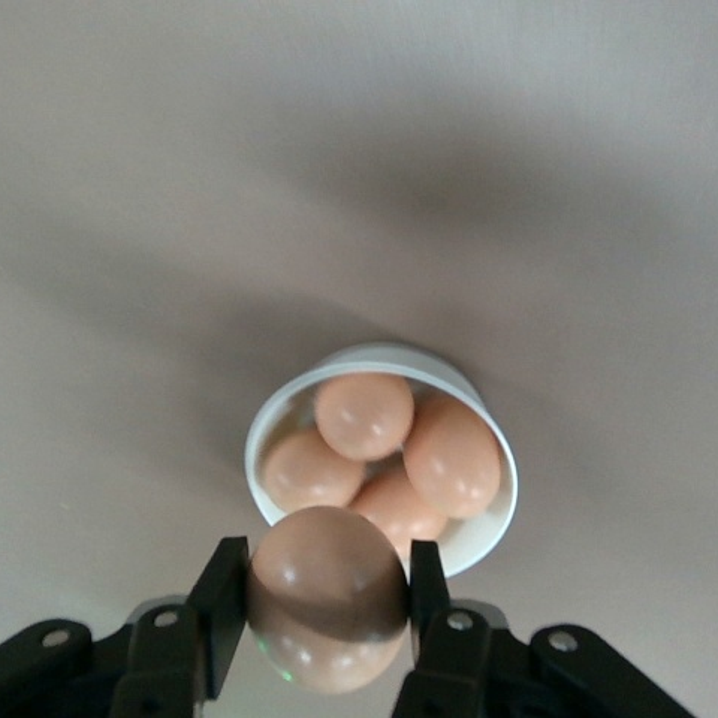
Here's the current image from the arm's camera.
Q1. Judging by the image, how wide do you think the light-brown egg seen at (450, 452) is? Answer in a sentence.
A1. In reality, the light-brown egg seen at (450, 452) is 42mm wide.

